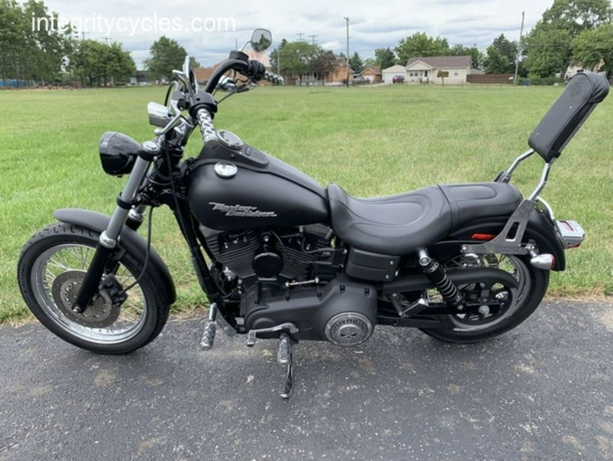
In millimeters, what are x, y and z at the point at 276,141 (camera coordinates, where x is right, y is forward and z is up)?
(-629, 9211, 1844)

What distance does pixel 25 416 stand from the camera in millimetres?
2088

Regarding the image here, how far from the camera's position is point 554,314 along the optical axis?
283cm

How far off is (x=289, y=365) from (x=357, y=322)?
0.42m

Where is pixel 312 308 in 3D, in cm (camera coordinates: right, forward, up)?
(3, 214, -38)

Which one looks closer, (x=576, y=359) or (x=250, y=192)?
(x=250, y=192)

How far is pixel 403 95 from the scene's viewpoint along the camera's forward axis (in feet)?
86.5

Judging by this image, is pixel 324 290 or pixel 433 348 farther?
pixel 433 348

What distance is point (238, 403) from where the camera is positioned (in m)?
2.17

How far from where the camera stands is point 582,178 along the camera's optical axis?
5.83 m

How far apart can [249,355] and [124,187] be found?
1127 mm

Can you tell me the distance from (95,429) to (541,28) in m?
83.4

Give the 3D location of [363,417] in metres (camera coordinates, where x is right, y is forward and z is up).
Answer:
(0.27, 2.09, -0.88)

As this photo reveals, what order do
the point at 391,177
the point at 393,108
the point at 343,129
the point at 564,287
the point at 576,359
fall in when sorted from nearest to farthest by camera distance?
the point at 576,359, the point at 564,287, the point at 391,177, the point at 343,129, the point at 393,108

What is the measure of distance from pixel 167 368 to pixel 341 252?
115 cm

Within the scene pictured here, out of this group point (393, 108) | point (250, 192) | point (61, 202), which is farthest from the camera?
point (393, 108)

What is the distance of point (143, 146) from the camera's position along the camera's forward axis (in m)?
1.88

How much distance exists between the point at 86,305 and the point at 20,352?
0.56m

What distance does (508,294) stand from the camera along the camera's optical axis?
2412 millimetres

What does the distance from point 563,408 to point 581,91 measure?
147 cm

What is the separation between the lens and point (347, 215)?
2.02 meters

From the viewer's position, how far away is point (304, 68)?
74.2 meters

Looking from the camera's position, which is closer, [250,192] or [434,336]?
[250,192]
